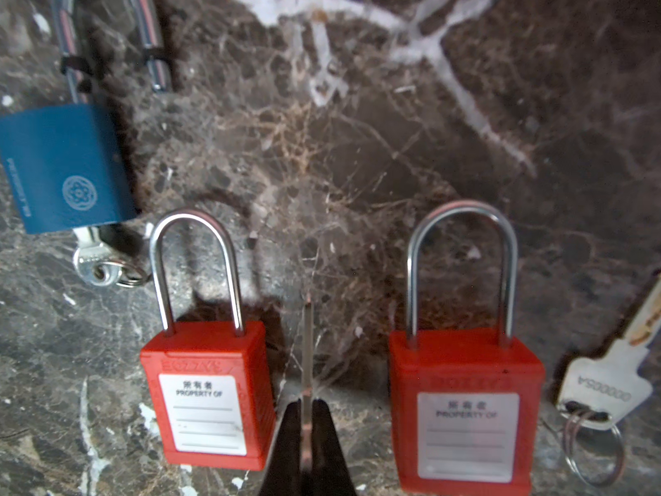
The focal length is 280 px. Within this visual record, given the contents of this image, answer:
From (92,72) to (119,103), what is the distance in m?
0.012

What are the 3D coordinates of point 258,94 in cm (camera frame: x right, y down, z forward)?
(-2.3, -4.4, 8.6)

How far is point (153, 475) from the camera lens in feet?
0.411

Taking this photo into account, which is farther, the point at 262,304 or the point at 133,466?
the point at 133,466

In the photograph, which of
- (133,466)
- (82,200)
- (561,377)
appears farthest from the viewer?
(133,466)

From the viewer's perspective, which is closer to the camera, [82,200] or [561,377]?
[82,200]

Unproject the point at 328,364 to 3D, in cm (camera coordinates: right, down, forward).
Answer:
(-0.1, 4.2, 10.6)

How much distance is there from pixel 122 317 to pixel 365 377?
100 mm

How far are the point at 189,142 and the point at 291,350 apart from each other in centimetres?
7.8

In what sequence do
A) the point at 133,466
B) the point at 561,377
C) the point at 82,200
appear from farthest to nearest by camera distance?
1. the point at 133,466
2. the point at 561,377
3. the point at 82,200

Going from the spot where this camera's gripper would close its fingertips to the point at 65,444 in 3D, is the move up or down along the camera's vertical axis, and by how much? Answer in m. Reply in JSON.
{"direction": "down", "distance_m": 0.039}

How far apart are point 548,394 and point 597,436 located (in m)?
0.024

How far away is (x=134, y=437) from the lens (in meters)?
0.120

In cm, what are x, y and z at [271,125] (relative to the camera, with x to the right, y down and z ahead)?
(-1.9, -3.6, 8.8)

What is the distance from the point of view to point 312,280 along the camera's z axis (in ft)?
0.324

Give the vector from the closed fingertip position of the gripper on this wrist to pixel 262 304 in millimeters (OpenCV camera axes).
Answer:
(-15, -33, 9)

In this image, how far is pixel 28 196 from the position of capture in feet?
0.268

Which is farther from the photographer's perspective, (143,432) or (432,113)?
(143,432)

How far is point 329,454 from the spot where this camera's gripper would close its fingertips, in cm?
2.6

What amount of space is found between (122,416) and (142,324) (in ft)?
0.159

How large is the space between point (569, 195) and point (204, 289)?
0.121 metres

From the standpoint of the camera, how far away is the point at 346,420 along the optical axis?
0.112 metres

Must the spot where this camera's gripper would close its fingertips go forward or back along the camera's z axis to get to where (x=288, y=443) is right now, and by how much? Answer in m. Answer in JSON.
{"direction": "back", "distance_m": 0.021}

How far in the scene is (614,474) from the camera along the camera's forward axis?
0.109 m

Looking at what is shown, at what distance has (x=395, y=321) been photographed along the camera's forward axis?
3.96 inches

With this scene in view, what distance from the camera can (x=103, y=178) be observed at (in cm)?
8.2

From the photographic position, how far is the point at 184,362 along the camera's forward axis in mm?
86
